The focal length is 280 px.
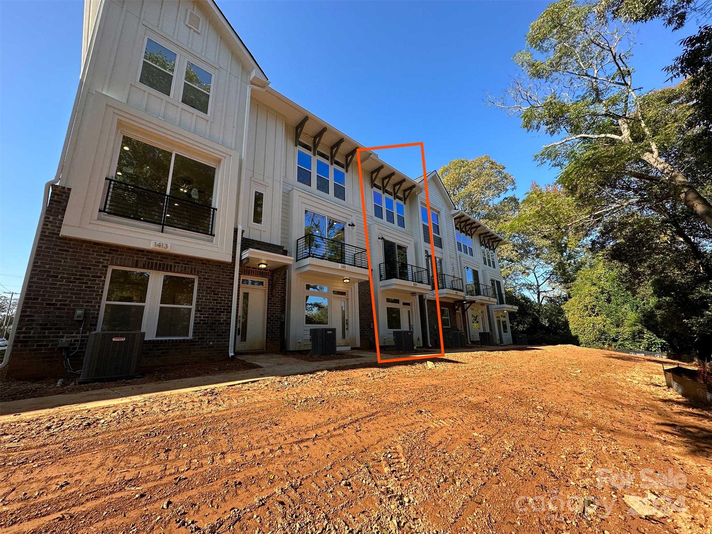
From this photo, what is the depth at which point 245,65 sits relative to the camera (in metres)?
9.63

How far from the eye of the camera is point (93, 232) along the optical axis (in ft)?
19.3

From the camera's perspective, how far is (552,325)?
24250 mm

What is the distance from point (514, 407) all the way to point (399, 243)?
38.5ft

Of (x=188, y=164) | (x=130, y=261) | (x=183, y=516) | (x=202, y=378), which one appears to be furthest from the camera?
(x=188, y=164)

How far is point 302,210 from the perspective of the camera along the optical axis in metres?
11.0

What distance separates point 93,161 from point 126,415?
5.95m

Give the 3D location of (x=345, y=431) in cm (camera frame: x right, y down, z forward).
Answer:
(-12, 181, 306)

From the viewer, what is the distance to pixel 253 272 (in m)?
9.18

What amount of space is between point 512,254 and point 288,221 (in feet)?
85.4

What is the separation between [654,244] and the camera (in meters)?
11.1

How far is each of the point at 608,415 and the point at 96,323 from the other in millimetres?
9408

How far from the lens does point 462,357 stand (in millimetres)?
9586

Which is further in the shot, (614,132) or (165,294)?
(614,132)

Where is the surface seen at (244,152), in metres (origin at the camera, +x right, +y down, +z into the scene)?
(-3.53, -3.62, 8.77)

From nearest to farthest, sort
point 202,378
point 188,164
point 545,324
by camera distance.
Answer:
point 202,378
point 188,164
point 545,324

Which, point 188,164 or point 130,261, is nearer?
point 130,261

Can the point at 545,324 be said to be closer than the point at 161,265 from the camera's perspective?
No

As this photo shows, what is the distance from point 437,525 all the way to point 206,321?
7.11 metres

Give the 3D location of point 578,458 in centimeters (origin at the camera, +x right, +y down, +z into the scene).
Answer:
(222, 191, 277)

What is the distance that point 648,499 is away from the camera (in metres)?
2.21

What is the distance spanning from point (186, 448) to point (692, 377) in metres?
9.39

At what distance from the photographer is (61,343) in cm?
518
